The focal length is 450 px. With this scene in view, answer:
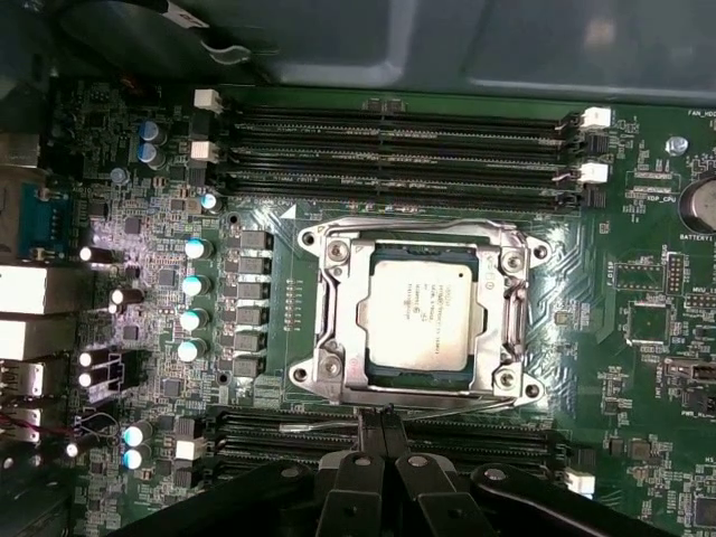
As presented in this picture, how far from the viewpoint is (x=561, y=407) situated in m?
0.179

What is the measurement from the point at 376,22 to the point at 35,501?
0.222 meters

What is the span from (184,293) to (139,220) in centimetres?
3.6

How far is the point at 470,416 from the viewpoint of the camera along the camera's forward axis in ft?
0.587

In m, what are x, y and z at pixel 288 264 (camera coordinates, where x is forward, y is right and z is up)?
(0.184, -0.028, 0.005)

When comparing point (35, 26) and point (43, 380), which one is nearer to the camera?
point (35, 26)

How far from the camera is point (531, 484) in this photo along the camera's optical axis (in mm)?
103

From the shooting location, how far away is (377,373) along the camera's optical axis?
17.9cm

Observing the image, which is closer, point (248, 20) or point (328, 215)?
point (248, 20)

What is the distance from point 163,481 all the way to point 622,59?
0.781 feet

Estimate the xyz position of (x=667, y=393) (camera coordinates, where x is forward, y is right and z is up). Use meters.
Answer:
(0.177, 0.126, -0.047)

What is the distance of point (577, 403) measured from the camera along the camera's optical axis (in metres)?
0.178

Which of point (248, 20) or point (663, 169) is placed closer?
point (248, 20)

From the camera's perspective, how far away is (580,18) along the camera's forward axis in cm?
13.0

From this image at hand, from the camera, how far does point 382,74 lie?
176 mm

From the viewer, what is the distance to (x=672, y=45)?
141mm

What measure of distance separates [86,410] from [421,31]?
18.7cm

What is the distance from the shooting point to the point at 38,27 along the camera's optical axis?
0.144m

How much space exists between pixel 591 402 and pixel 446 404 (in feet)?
0.192

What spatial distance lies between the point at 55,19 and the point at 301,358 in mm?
142

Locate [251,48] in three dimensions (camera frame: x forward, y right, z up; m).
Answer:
(0.166, -0.039, 0.086)
